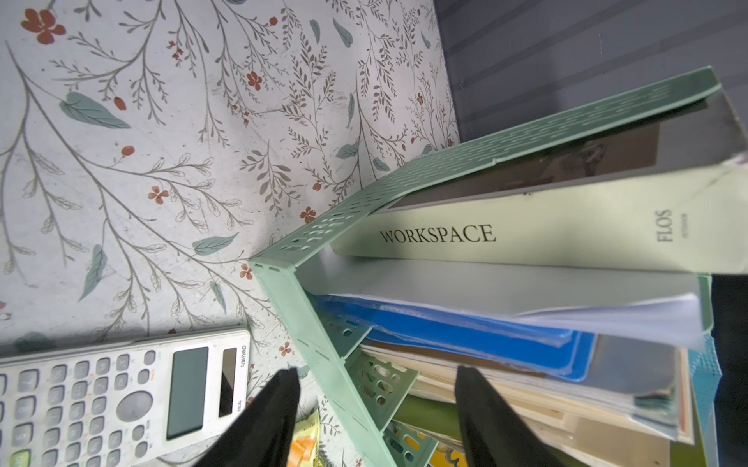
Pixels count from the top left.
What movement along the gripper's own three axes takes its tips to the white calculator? Left by 6.8 inches, down by 3.3 inches, forward by 1.7 inches
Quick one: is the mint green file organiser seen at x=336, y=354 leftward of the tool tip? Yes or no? Yes
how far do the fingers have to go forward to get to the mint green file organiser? 3.0 inches
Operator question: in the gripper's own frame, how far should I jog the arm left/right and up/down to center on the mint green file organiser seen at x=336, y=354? Left by 1.1 inches, down by 3.1 inches
